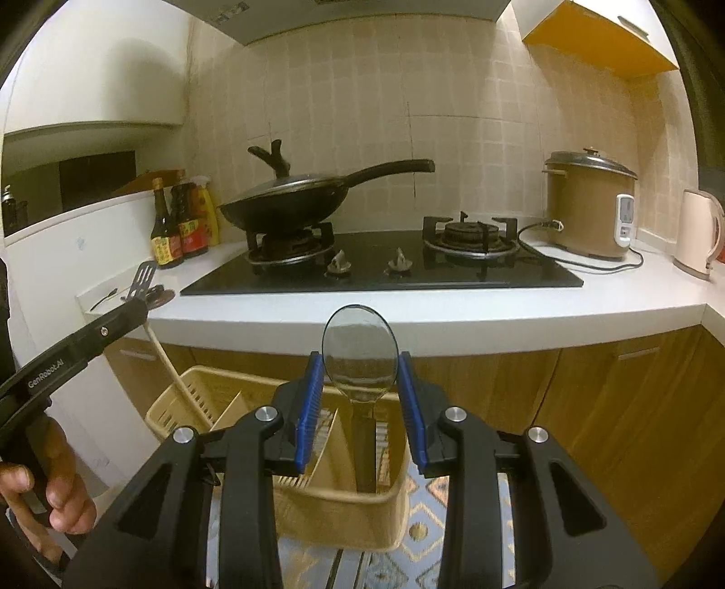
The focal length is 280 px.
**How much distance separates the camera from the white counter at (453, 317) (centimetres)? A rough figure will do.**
It's 31 cm away.

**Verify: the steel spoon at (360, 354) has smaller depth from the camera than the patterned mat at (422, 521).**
Yes

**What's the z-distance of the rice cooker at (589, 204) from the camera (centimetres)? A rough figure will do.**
It's 44 cm away.

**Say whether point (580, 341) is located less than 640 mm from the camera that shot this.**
Yes

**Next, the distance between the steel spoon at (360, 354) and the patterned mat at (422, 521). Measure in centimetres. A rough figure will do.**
About 20 cm, straight-line.

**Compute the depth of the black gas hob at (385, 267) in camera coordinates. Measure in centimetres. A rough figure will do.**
It's 47 cm away.

